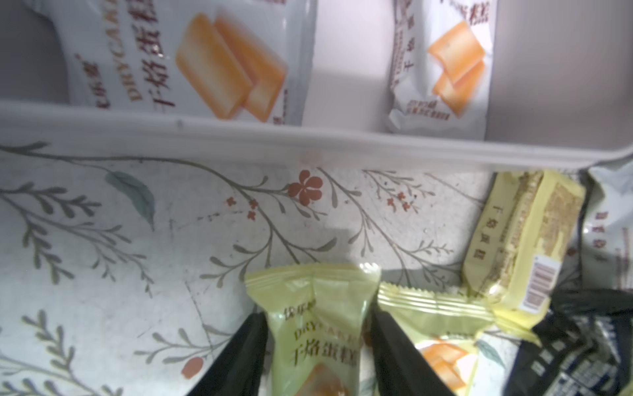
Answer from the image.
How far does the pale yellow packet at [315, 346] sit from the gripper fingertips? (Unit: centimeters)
Around 1.0 cm to the pale yellow packet at [315, 346].

